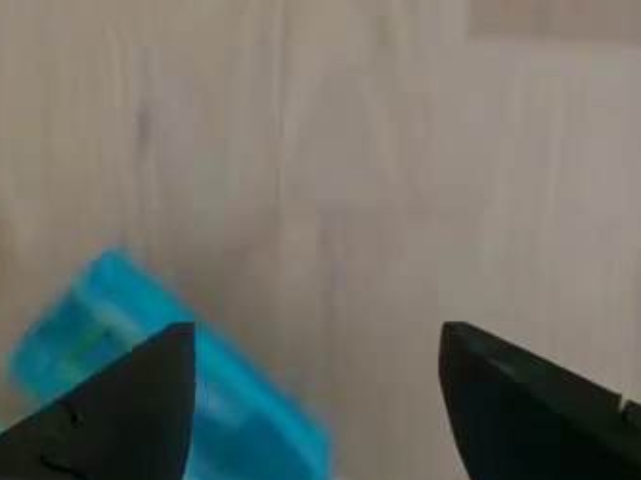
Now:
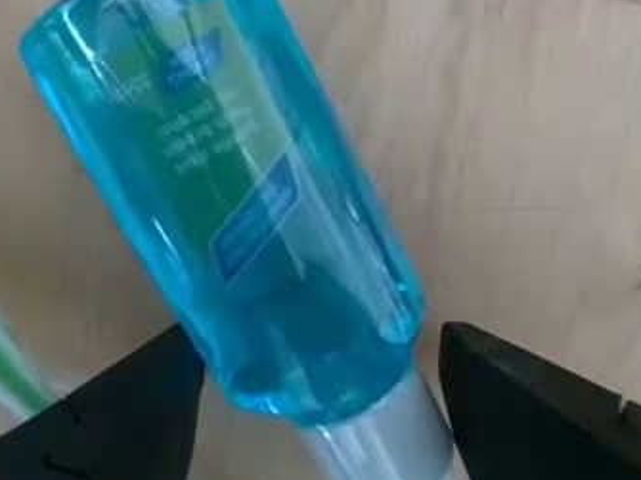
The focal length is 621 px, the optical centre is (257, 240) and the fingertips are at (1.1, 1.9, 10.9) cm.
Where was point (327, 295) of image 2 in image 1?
[263, 451]
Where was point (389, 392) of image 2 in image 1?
out of view
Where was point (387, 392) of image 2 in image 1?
out of view
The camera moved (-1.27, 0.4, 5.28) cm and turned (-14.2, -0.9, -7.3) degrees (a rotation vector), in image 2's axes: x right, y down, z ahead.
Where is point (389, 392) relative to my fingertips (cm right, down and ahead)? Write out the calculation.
In image 1: out of view, so can't triangulate
Depth by eye: about 9.1 cm
Right of the camera = (x - centre x) * depth / focal length = (389 - 257) * 9.1 / 621 = 1.9 cm
Down from the camera = (y - centre y) * depth / focal length = (392 - 240) * 9.1 / 621 = 2.2 cm
From the fingertips = (right, down, depth) - fingertips = (1.9, 2.2, 9.1) - (1.1, 1.9, 10.9) = (0.8, 0.3, -1.8) cm
Would closing now pinch that exact spot? yes
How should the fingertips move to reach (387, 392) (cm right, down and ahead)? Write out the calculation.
In image 1: out of view, so can't triangulate
Depth by eye: about 9.0 cm
Right of the camera = (x - centre x) * depth / focal length = (387 - 257) * 9.0 / 621 = 1.9 cm
Down from the camera = (y - centre y) * depth / focal length = (392 - 240) * 9.0 / 621 = 2.2 cm
From the fingertips = (right, down, depth) - fingertips = (1.9, 2.2, 9.0) - (1.1, 1.9, 10.9) = (0.8, 0.3, -1.9) cm
Would closing now pinch that exact spot? yes
